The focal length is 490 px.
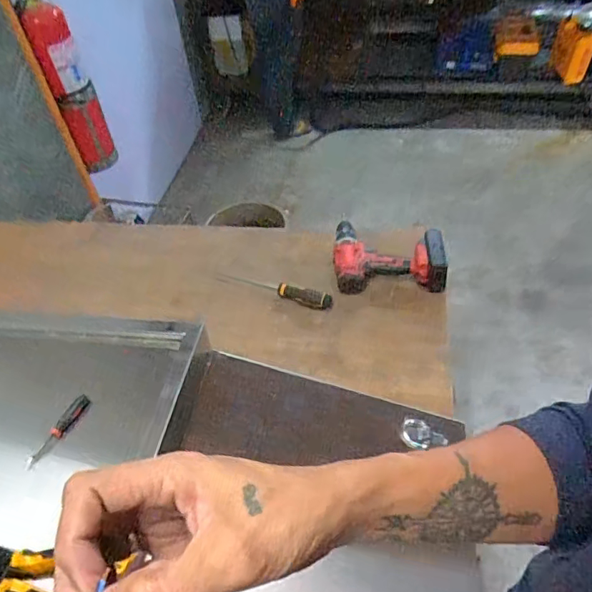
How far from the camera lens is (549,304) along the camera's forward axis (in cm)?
173.4

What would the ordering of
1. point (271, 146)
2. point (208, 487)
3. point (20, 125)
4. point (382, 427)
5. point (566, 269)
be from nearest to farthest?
point (208, 487) < point (382, 427) < point (20, 125) < point (566, 269) < point (271, 146)

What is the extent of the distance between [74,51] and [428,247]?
1.253 meters

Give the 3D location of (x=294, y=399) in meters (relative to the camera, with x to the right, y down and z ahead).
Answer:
(-0.002, 0.126, 0.598)

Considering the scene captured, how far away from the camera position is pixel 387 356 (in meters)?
0.851

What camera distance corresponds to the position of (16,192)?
1276mm

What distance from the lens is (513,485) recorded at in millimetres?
319

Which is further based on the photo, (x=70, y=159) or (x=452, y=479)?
(x=70, y=159)

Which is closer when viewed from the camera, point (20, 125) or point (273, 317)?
point (273, 317)

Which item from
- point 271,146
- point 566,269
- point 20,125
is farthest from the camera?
point 271,146

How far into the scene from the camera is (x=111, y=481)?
0.224m

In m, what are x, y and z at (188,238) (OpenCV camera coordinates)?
(-0.226, -0.121, 1.031)

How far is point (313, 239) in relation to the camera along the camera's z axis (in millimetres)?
1002

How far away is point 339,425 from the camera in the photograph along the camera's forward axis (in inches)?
23.42

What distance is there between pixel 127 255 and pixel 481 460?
85.5 cm

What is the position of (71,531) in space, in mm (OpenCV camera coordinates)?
(-96, 101, 210)

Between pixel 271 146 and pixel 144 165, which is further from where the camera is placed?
pixel 271 146

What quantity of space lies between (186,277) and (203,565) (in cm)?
80.1

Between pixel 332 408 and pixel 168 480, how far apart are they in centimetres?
38.4

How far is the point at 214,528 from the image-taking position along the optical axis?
0.219 metres

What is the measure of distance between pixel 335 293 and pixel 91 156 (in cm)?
120.9

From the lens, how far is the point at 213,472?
242 mm

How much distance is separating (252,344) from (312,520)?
2.061ft
